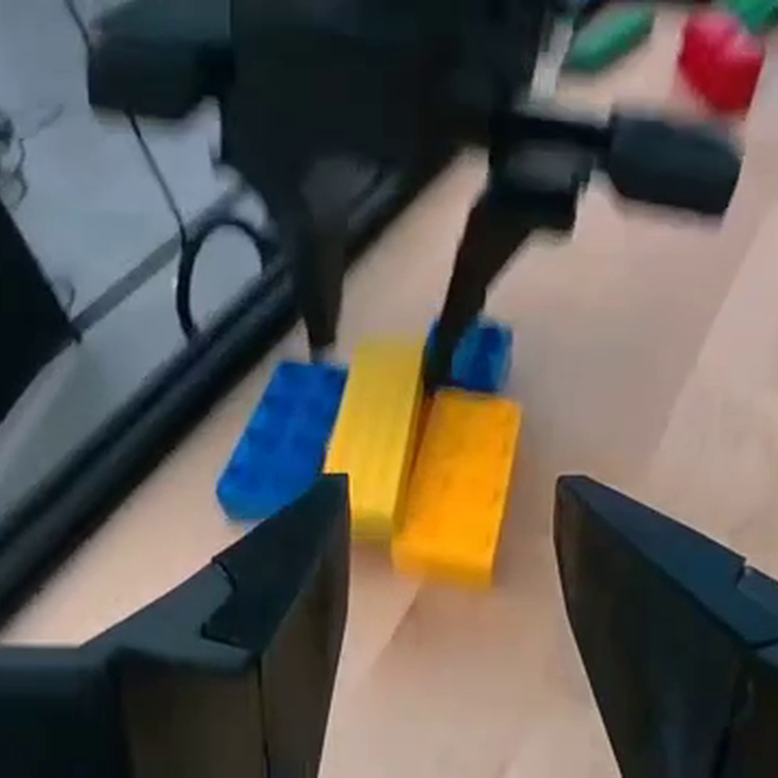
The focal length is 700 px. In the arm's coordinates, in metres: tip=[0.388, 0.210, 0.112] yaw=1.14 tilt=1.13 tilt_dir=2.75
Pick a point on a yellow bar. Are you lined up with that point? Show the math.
Yellow bar: at (461, 476)
Spot straight below the gripper: (466, 756)
Gap right in the image ≈ 0.005 m
Gap up in the image ≈ 0.077 m
Image right, in the arm's axes = (cos(yaw), sin(yaw)) = (cos(1.14), sin(1.14)) = (0.418, 0.909)
Image up, in the arm's axes = (-sin(yaw), cos(yaw)) = (-0.909, 0.418)
Move = gap right × image right + gap up × image up = 0.005 × (0.418, 0.909) + 0.077 × (-0.909, 0.418) = (-0.068, 0.037) m
Target = tip + move = (0.388, 0.210) + (-0.068, 0.037) = (0.320, 0.247) m
Distance to move = √((-0.068)² + 0.037²) = 0.077 m
Lined up (within 0.02 m)? 0.077 ≥ 0.02, so no
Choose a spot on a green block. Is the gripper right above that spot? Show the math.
Green block: at (595, 46)
Spot straight below the gripper: (466, 756)
Gap right in the image ≈ 0.111 m
Gap up in the image ≈ 0.389 m
Image right, in the arm's axes = (cos(yaw), sin(yaw)) = (cos(1.14), sin(1.14)) = (0.418, 0.909)
Image up, in the arm's axes = (-sin(yaw), cos(yaw)) = (-0.909, 0.418)
Move = gap right × image right + gap up × image up = 0.111 × (0.418, 0.909) + 0.389 × (-0.909, 0.418) = (-0.307, 0.264) m
Target = tip + move = (0.388, 0.210) + (-0.307, 0.264) = (0.081, 0.474) m
Distance to move = √((-0.307)² + 0.264²) = 0.405 m
Lined up (within 0.02 m)? 0.405 ≥ 0.02, so no
